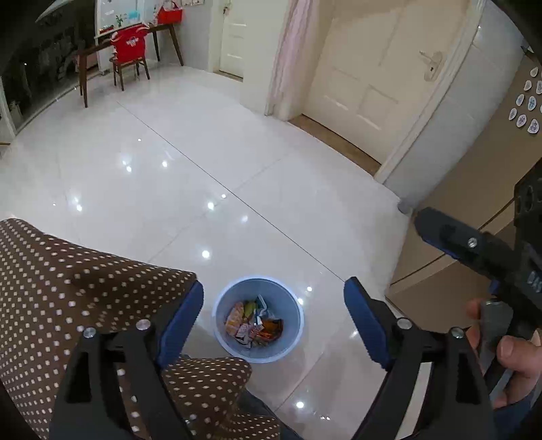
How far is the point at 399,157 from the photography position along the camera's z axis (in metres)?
1.098

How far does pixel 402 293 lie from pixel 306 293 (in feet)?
1.440

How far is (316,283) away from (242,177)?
66.6 cm

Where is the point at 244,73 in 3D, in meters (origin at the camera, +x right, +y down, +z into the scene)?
(-0.222, -1.204, 1.311)

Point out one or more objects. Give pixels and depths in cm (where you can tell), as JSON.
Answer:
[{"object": "glossy floor", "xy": [203, 152], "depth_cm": 116.8}, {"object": "wooden desk", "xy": [84, 72]}]

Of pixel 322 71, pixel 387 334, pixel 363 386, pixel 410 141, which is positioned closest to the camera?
pixel 387 334

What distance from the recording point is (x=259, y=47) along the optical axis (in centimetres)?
105.9

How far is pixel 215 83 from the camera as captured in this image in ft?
5.876

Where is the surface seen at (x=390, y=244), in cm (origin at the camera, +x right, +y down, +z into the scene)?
(66.2, 9.4, 105.3)

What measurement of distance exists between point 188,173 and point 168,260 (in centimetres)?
50.9

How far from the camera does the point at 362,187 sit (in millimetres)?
1253

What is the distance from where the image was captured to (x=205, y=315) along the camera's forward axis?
28.18 inches

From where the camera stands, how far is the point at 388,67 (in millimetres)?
903

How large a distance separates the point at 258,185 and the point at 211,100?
111.2 centimetres

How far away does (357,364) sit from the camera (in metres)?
0.693

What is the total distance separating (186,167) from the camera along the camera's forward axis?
42.77 inches

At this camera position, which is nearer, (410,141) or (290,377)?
(290,377)

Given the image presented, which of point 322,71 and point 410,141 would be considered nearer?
point 410,141
